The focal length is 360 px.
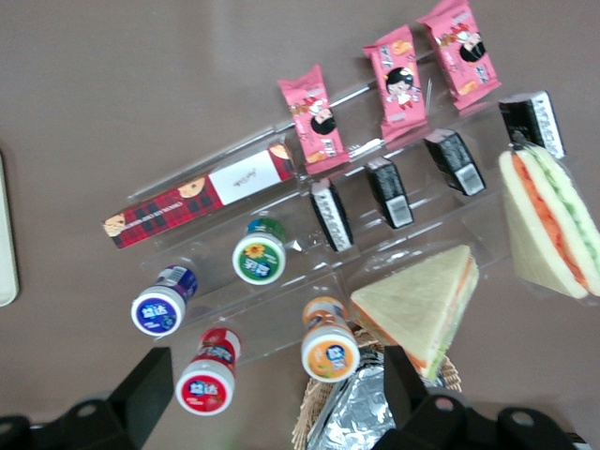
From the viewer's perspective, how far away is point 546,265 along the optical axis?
12.77 inches

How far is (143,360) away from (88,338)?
57.6 centimetres

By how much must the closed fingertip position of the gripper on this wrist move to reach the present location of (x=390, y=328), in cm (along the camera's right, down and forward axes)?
(9.3, 4.6, 19.2)

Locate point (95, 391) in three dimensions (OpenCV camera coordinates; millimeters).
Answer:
(-366, 291, 626)

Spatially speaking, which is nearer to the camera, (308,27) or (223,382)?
(223,382)

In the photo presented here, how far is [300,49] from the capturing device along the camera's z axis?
0.479 metres

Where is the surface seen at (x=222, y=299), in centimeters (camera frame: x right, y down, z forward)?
(-11.1, 10.1, 49.3)

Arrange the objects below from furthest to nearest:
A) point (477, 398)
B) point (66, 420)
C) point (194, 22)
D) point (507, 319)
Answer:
point (477, 398), point (507, 319), point (194, 22), point (66, 420)

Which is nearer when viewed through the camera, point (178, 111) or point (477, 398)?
point (178, 111)

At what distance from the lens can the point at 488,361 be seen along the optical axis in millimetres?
618

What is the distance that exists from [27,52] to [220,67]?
25.6 centimetres

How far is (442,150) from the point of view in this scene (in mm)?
378

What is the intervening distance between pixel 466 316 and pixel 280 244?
38.3cm

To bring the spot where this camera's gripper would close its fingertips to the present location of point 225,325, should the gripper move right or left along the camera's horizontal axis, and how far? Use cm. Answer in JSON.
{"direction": "left", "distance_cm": 8.5}

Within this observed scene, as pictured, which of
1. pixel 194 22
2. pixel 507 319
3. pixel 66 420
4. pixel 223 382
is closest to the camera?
pixel 66 420

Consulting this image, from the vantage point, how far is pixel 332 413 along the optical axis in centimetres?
57.5

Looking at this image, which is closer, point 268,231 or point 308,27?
point 268,231

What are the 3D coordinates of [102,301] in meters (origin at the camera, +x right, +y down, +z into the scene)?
(-0.325, 0.123, 0.578)

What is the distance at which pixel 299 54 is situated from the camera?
481 millimetres

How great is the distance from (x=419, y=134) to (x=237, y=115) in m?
0.246

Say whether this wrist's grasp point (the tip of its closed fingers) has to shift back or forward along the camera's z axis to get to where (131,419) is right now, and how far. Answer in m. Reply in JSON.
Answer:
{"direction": "back", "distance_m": 0.046}

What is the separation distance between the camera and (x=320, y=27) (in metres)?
0.472

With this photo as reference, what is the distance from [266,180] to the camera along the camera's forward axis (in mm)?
417

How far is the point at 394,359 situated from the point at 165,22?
1.677 ft

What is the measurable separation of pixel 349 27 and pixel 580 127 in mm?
359

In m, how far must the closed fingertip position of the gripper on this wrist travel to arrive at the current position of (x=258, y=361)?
0.500

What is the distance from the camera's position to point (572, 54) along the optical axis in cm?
48.5
